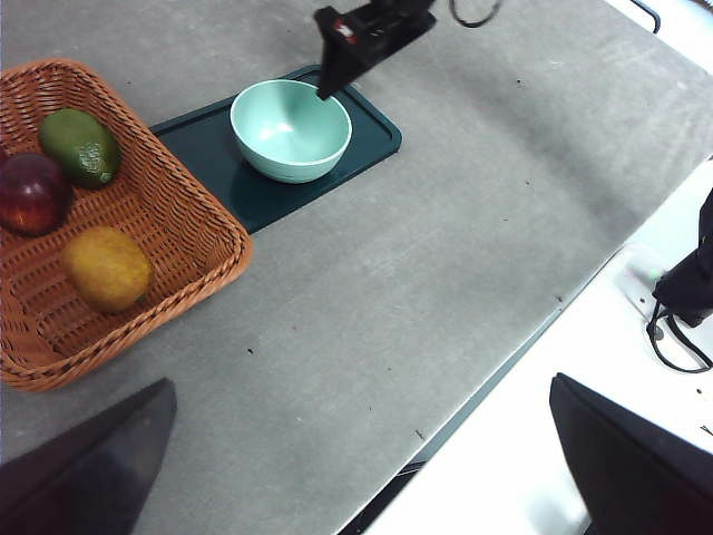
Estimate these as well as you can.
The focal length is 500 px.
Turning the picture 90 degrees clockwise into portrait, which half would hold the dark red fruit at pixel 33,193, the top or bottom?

top

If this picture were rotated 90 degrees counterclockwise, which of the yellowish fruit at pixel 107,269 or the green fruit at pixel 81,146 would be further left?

the green fruit

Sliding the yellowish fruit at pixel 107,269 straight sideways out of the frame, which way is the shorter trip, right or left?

left

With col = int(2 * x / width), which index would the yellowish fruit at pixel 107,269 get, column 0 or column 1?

column 0

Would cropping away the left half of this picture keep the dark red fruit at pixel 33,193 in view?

no

